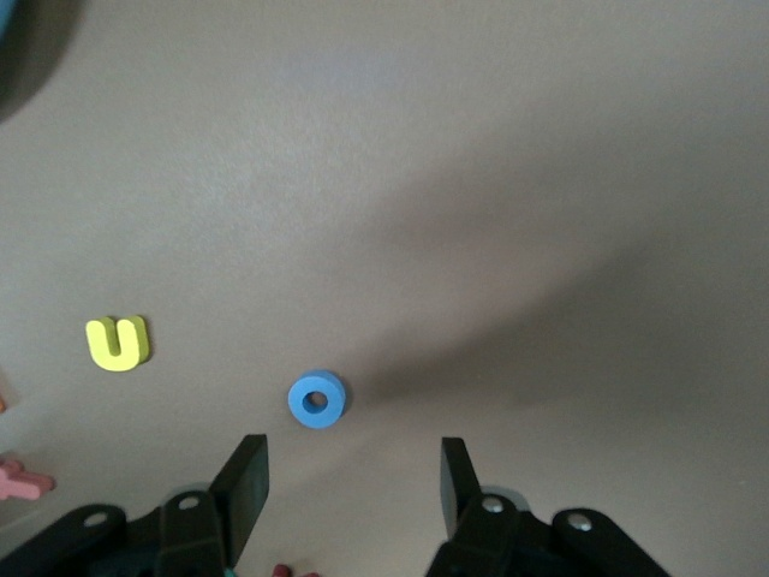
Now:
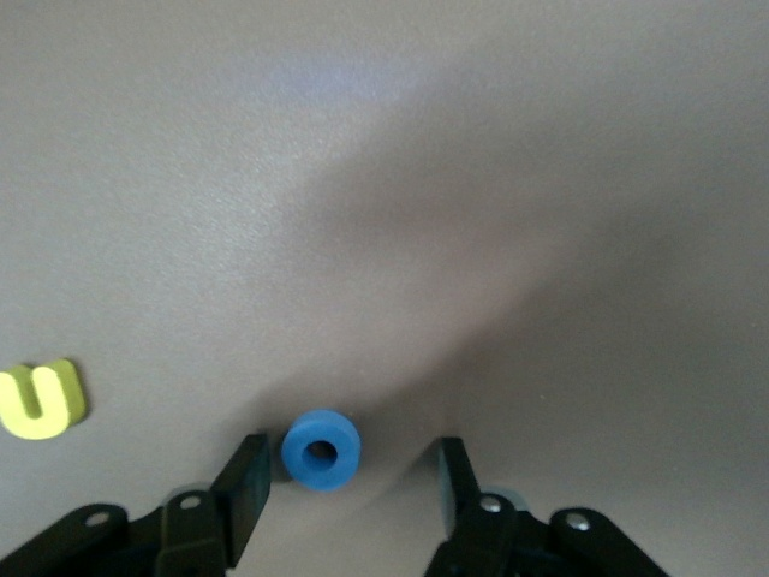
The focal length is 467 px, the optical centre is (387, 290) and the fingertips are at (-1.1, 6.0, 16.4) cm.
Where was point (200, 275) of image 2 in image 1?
[242, 265]
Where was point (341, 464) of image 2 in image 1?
[330, 409]
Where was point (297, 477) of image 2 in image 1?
[298, 416]
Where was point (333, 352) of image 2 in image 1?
[331, 329]
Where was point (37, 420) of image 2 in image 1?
[116, 357]
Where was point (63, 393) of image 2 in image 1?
[137, 340]
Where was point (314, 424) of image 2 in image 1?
[312, 379]
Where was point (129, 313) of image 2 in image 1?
[187, 287]
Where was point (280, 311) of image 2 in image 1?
[297, 297]
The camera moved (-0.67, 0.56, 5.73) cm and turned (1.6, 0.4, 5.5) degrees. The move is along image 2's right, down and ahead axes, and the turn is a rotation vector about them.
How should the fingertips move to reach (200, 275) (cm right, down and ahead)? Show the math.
Same point in image 1: (242, 265)
Lens distortion: small
Corrected for the turn = (242, 265) rotated by (-1.6, -0.4, -5.5) degrees = (237, 292)
Disparity in x = 237 - 200 = 37 px
Pixels from centre = 237 - 387 = -150 px
Depth = (focal length * move right - pixels from centre * move ahead) / disparity = (467 * (-0.67) - (-150) * 5.73) / 37 = (-312.89 - (-859.5)) / 37 = 546.61 / 37 = 14.8 cm
Right of the camera = (x - centre x) * depth / focal length = (200 - 387) * 14.8 / 467 = -5.9 cm
Down from the camera = (y - centre y) * depth / focal length = (275 - 290) * 14.8 / 467 = -0.5 cm
From the fingertips = (right, down, depth) - fingertips = (-5.9, -0.5, 14.8) - (-1.1, 6.0, 16.4) = (-4.8, -6.5, -1.6) cm
Would closing now pinch that exact spot? no
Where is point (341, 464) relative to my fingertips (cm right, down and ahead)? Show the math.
Same point in image 1: (330, 409)
Lens distortion: small
Corrected for the turn = (330, 409) rotated by (-1.6, -0.4, -5.5) degrees = (339, 428)
Disparity in y = 428 - 464 = -36 px
Pixels from centre = 428 - 290 = 138 px
Depth = (focal length * move down - pixels from centre * move ahead) / disparity = (467 * 0.56 - 138 * 5.73) / (-36) = (261.52 - 790.74) / (-36) = -529.22 / (-36) = 14.7 cm
Right of the camera = (x - centre x) * depth / focal length = (341 - 387) * 14.7 / 467 = -1.4 cm
Down from the camera = (y - centre y) * depth / focal length = (464 - 290) * 14.7 / 467 = 5.5 cm
From the fingertips = (right, down, depth) - fingertips = (-1.4, 5.5, 14.7) - (-1.1, 6.0, 16.4) = (-0.3, -0.5, -1.7) cm
Would closing now pinch that exact spot? yes
